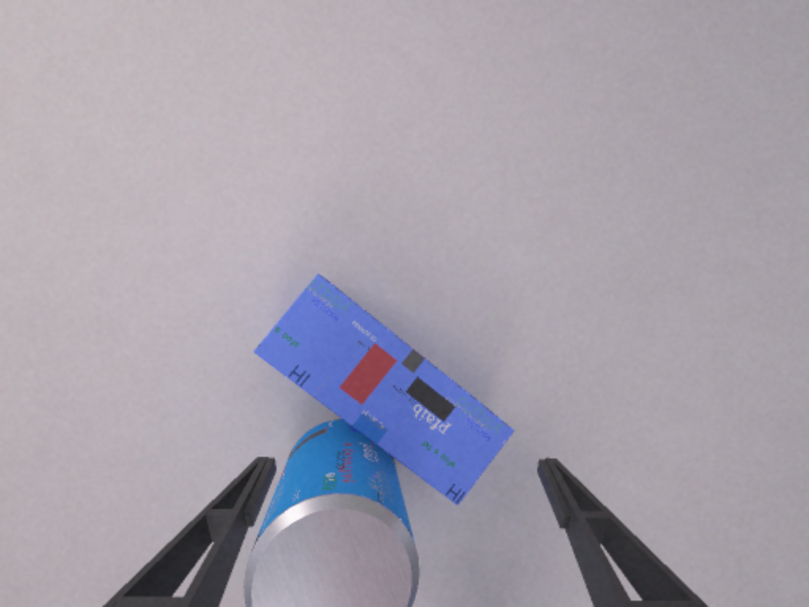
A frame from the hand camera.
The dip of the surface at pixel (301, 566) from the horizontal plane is 0 degrees.
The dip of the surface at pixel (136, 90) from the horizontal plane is 0 degrees.
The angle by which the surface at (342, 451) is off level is 90 degrees.
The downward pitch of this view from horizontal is 82 degrees.
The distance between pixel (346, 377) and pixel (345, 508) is 7 cm.
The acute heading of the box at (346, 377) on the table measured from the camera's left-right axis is 39 degrees.
